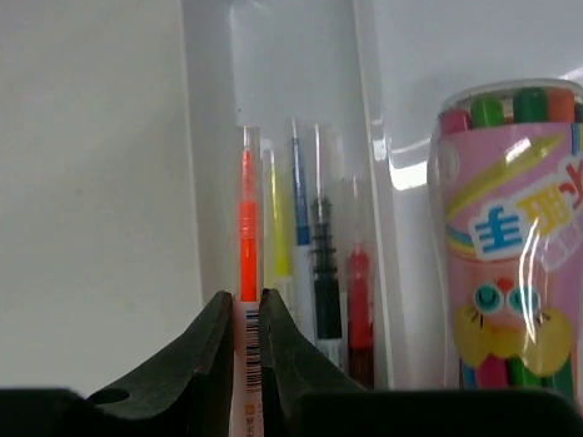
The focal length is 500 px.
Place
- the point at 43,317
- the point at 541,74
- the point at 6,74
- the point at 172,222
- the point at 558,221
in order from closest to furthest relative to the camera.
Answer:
the point at 558,221
the point at 541,74
the point at 172,222
the point at 43,317
the point at 6,74

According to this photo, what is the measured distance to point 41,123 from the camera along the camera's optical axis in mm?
267

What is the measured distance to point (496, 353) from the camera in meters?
0.141

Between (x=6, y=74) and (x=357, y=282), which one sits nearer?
(x=357, y=282)

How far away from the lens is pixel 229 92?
22.7 cm

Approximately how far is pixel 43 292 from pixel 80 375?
5.0 cm

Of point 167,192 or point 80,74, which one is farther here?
point 80,74

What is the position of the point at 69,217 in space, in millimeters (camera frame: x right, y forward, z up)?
(-117, 255, 1)

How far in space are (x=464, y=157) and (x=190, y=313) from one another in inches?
5.51

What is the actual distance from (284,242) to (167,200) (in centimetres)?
6.7

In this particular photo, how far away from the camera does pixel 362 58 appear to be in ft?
0.661

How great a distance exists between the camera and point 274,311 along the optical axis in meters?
0.121

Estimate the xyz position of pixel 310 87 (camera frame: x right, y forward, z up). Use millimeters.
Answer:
(8, 211, 55)

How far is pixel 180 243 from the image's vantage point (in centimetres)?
23.0

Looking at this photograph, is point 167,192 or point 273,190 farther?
point 167,192

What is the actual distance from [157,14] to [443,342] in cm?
20.1

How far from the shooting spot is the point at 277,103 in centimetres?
21.5

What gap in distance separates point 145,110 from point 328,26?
0.097 meters

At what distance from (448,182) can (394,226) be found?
0.152 ft

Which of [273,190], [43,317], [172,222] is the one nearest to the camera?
[273,190]

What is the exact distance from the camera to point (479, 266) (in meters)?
0.142

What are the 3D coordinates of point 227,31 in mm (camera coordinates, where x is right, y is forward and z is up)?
(-30, 229, 86)

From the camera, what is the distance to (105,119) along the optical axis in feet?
0.825
